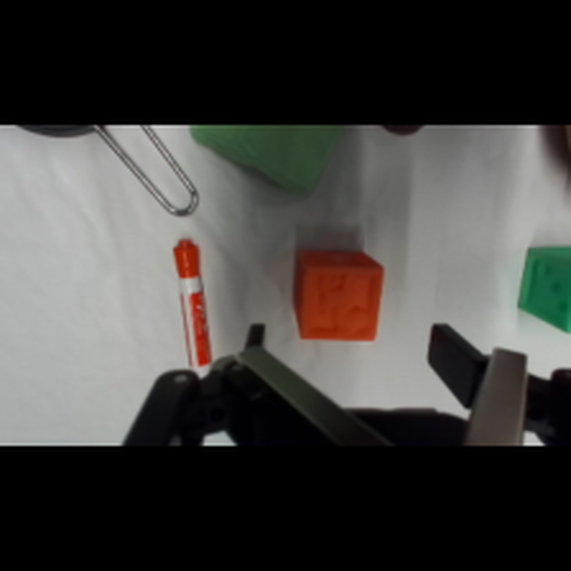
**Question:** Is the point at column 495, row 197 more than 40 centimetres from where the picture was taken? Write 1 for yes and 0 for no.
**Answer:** 0

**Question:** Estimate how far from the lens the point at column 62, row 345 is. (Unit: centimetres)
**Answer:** The camera is 27.0 centimetres from the point at column 62, row 345.

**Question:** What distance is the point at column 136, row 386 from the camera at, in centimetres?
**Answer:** Estimated at 28.5 centimetres.

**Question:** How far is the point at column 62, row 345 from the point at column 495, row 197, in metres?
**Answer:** Straight line: 0.384 metres.

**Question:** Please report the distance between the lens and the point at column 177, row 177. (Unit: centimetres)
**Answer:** 23.3 centimetres, roughly.

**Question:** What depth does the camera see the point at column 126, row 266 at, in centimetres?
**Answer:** 25.1 centimetres from the camera.

